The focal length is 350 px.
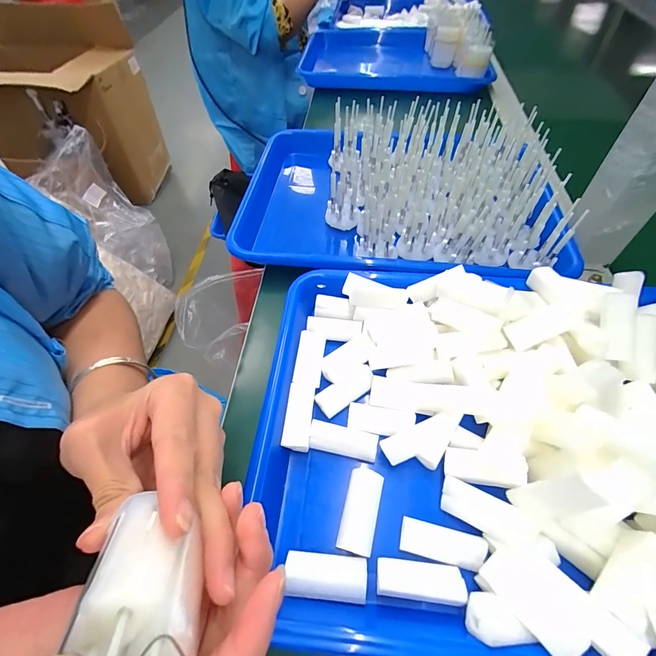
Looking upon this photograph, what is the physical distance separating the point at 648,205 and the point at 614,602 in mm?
289

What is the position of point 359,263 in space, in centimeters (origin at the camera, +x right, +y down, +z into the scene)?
(2.9, -5.9, 31.9)

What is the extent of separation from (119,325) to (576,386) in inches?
14.00

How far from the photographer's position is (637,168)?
0.874ft

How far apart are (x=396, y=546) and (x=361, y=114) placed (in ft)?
1.448

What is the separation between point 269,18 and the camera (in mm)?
781

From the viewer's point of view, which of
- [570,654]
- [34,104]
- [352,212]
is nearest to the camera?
[570,654]

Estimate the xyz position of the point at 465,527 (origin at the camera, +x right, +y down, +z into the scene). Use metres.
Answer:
(0.080, 0.115, 0.205)

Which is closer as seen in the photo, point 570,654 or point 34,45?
point 570,654

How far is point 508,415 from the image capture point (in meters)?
0.217

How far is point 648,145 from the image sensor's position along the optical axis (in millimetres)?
256

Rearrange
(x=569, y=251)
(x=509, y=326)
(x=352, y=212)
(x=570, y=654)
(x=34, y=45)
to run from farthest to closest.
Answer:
(x=34, y=45)
(x=352, y=212)
(x=569, y=251)
(x=509, y=326)
(x=570, y=654)

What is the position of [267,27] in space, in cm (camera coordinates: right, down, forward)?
(-13.7, -67.9, 79.6)

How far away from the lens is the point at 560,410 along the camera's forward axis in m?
0.203

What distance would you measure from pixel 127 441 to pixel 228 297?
0.816 metres

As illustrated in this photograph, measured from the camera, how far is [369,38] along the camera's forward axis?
0.734 m

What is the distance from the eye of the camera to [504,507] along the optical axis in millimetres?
193

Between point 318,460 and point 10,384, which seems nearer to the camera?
point 10,384

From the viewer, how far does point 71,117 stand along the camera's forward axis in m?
1.331

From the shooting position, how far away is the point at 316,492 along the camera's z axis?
228mm

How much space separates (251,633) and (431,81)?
2.284 feet

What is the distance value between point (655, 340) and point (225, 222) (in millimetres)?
752

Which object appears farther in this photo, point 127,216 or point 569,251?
point 127,216
